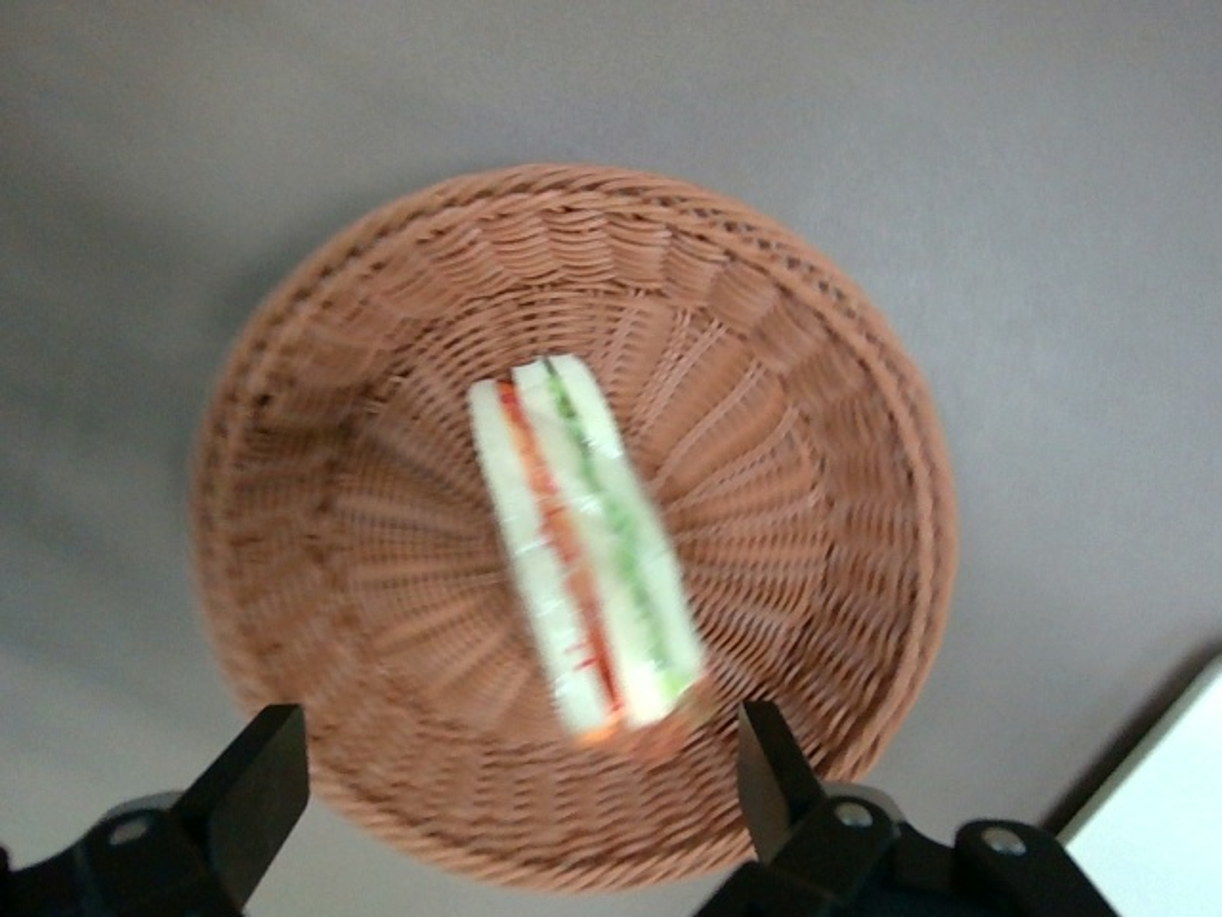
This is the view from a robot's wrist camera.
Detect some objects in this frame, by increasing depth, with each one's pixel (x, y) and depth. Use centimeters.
wrapped sandwich: [596, 572], 22.9 cm
brown wicker basket: [350, 568], 32.4 cm

